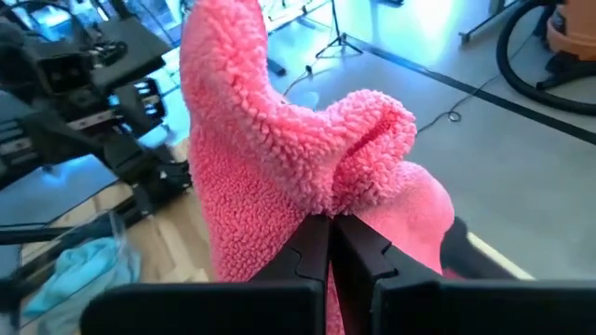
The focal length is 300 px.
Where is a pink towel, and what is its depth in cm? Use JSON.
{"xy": [291, 162], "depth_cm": 10.0}
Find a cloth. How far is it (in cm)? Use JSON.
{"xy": [96, 268], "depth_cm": 54.2}
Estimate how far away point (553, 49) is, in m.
1.886
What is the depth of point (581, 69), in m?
1.707
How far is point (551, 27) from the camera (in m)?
1.883
